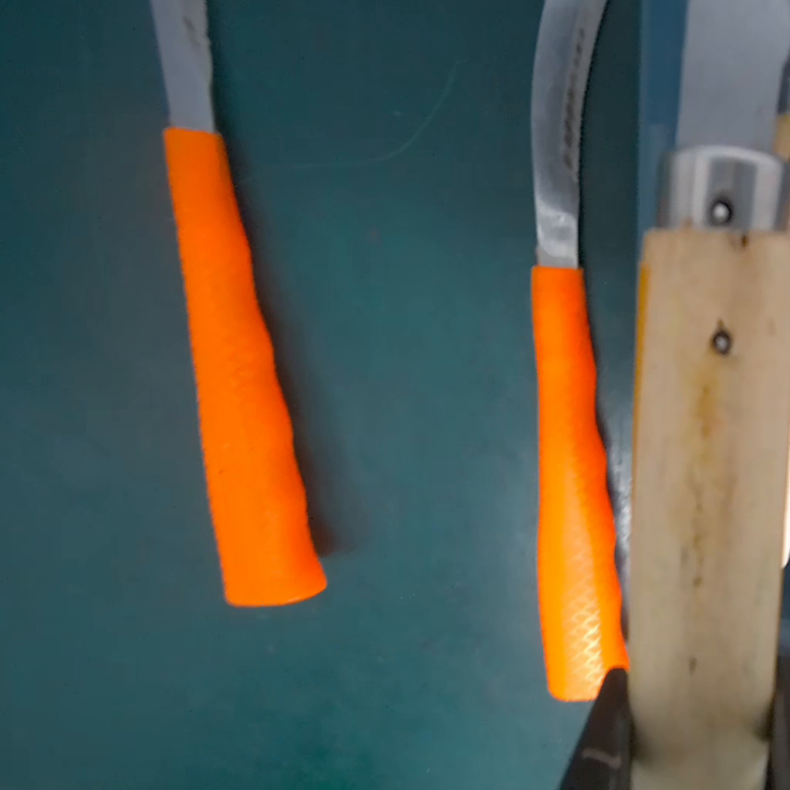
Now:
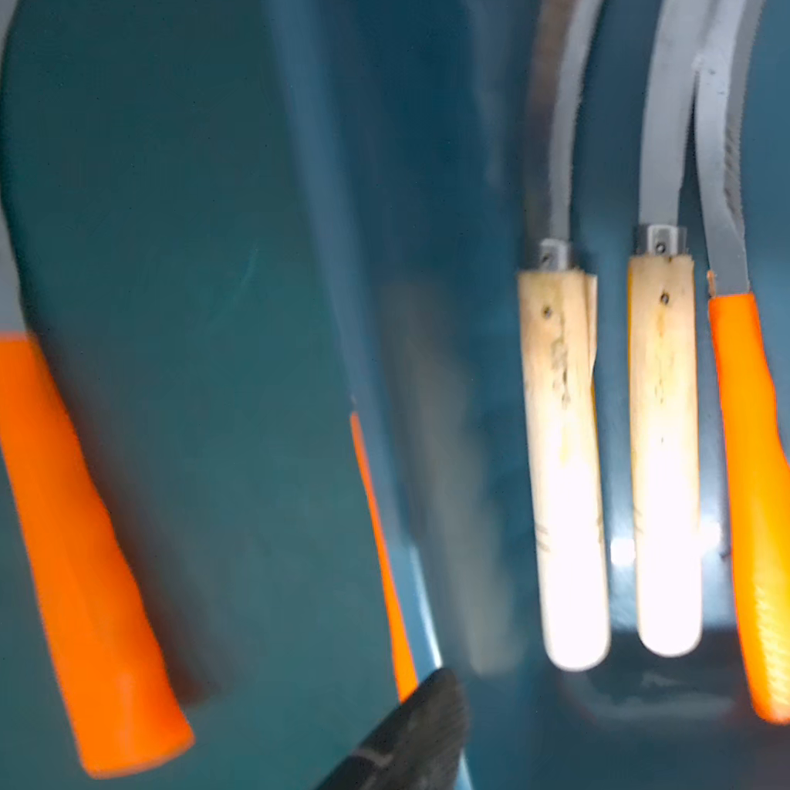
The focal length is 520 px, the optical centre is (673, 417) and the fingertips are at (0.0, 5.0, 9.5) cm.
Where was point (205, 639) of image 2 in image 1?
[346, 489]
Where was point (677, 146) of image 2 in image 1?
out of view
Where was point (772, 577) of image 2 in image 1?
out of view
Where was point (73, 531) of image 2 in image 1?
[239, 348]
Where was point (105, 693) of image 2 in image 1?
[253, 523]
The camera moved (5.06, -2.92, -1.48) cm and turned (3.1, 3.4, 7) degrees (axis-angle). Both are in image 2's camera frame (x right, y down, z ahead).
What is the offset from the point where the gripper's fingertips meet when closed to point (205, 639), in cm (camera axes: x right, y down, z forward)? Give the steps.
Same point in image 1: (346, 489)
Lens distortion: small
With the camera's turn undone = (346, 489) rotated by (-3.1, -3.4, -7) degrees = (311, 565)
Disparity in x = 311 - 205 = 106 px
Pixels from centre = 311 - 673 = -362 px
Depth = (focal length * move right - pixels from centre * move ahead) / disparity = (520 * 5.06 - (-362) * (-1.48)) / 106 = (2631.2 - 535.76) / 106 = 2095.44 / 106 = 19.8 cm
Right of the camera: about -17.9 cm
Down from the camera: about 7.9 cm
From the fingertips = (right, down, depth) - fingertips = (-17.9, 7.9, 19.8) - (0.0, 5.0, 9.5) = (-17.9, 2.9, 10.3) cm
If I closed now, would that point be between the fingertips? no
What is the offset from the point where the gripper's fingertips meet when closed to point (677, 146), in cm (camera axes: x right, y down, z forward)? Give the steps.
Same point in image 1: out of view, so can't triangulate
Depth: about 15.6 cm
Right of the camera: about 0.1 cm
Down from the camera: about -7.6 cm
From the fingertips = (right, down, depth) - fingertips = (0.1, -7.6, 15.6) - (0.0, 5.0, 9.5) = (0.1, -12.6, 6.1) cm
If I closed now, would that point be between the fingertips? no
